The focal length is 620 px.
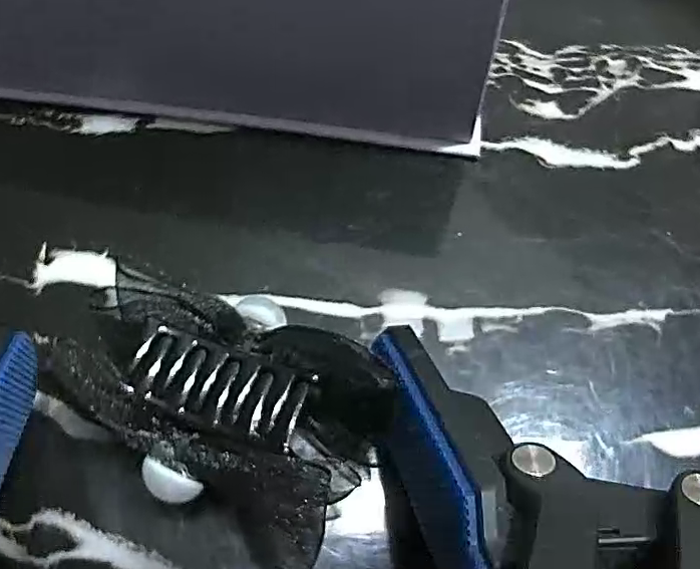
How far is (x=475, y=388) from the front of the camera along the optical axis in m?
0.133

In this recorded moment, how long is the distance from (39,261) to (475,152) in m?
0.117

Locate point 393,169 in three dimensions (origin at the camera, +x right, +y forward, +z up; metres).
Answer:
(0.012, 0.159, 0.029)

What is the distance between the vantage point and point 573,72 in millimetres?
179

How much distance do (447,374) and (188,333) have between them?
5.7 centimetres

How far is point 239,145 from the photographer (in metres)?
0.160

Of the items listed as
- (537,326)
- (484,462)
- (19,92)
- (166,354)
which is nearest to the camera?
(484,462)

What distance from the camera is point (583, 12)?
19.4 cm

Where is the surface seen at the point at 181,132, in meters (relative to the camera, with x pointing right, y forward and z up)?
(-0.046, 0.162, 0.041)

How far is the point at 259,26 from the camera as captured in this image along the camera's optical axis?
133 millimetres

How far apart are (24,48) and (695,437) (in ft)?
0.667

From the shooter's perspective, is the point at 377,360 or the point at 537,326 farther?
the point at 537,326

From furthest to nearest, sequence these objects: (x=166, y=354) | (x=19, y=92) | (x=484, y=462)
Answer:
(x=19, y=92) > (x=166, y=354) > (x=484, y=462)

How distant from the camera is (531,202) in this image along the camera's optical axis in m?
0.156

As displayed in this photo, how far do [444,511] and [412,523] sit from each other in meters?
0.037

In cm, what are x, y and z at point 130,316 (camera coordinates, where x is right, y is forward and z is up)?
(-4.2, 11.4, -0.7)

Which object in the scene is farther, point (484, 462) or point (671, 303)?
point (671, 303)

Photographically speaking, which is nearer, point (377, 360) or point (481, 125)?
point (377, 360)

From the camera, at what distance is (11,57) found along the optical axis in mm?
150

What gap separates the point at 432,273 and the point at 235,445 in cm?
6.3

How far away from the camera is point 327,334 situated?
11.7 cm

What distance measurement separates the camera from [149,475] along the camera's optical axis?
0.111 metres

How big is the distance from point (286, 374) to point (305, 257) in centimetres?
4.2
